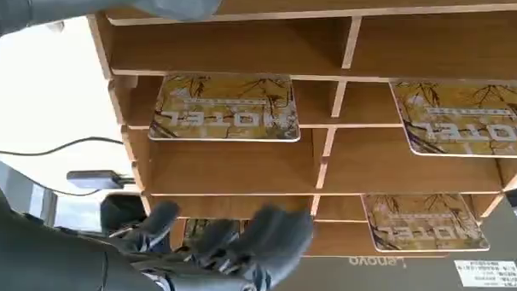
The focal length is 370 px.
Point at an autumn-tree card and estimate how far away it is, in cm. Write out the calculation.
Location: (426, 223)
Edges: (368, 222), (477, 222)
Size in pixels = 477 - 368 = 109 px
Real size ≈ 5.5 cm
Distance = focal length * real size / size in pixels = 370 * 5.5 / 109 = 18.7 cm
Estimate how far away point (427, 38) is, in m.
0.163
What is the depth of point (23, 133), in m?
0.407
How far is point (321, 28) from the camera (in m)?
0.167
